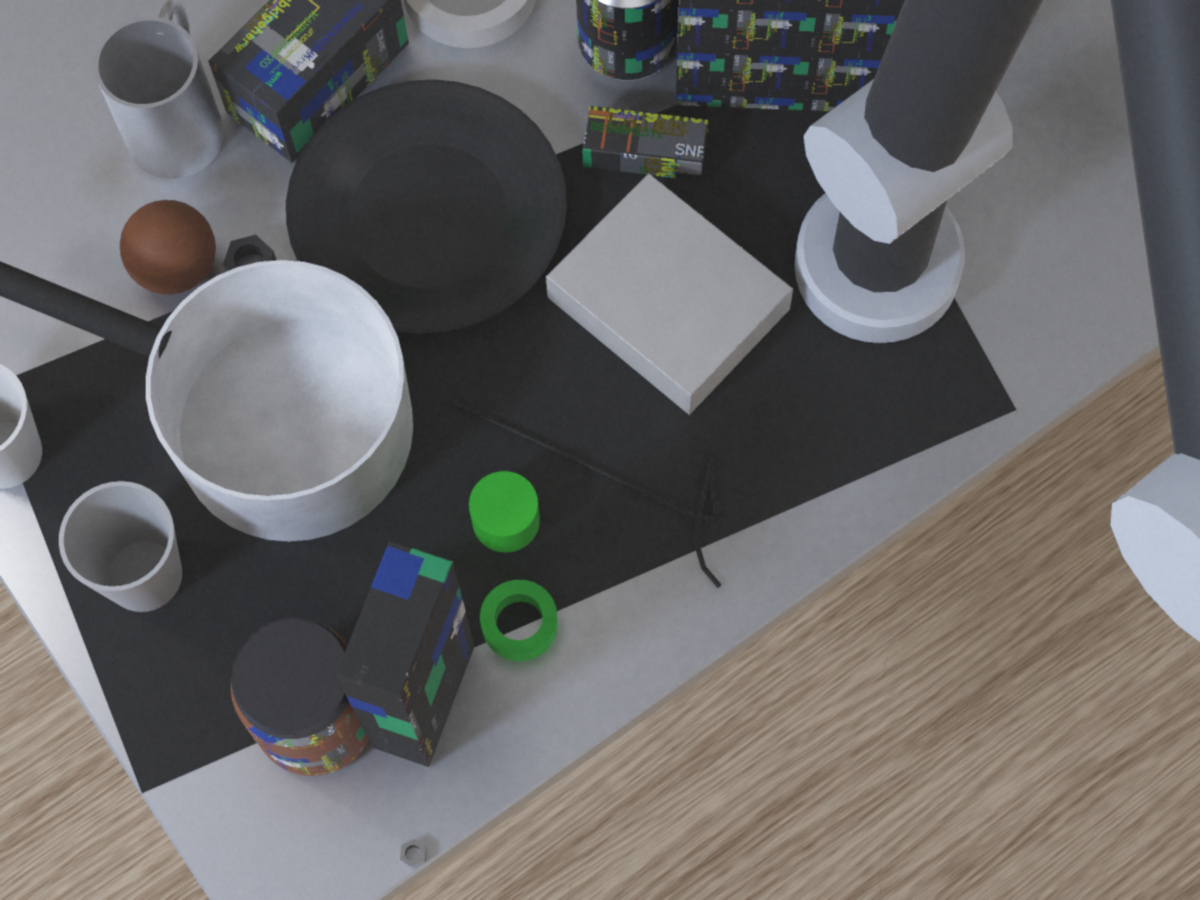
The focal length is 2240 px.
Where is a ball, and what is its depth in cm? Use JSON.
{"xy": [167, 247], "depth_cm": 154.1}
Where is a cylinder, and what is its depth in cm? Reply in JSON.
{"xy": [504, 511], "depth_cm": 150.1}
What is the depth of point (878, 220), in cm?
140.5
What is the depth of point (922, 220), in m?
1.453
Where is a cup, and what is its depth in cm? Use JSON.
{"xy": [122, 545], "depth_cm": 152.5}
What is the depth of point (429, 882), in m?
2.181
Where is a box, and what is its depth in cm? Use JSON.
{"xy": [669, 293], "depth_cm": 155.2}
